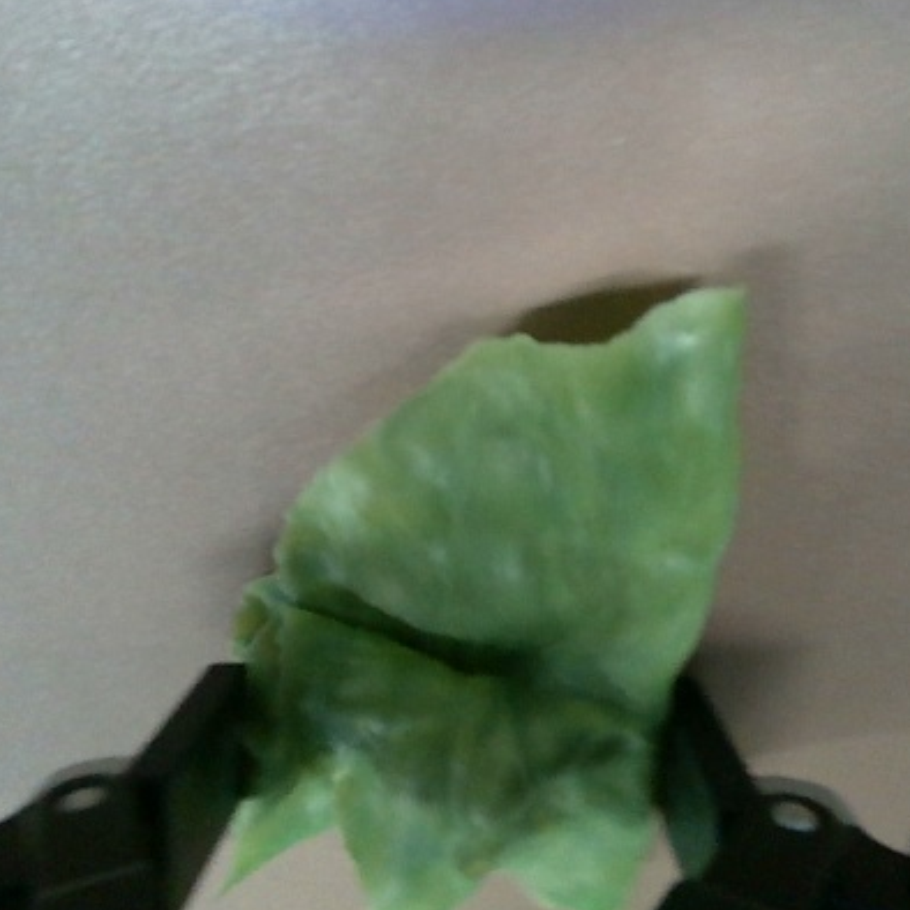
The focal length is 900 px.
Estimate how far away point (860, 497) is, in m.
0.124
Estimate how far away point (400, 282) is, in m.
0.118
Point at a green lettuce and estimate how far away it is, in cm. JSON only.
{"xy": [511, 564], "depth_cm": 11.7}
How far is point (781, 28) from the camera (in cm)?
9.8
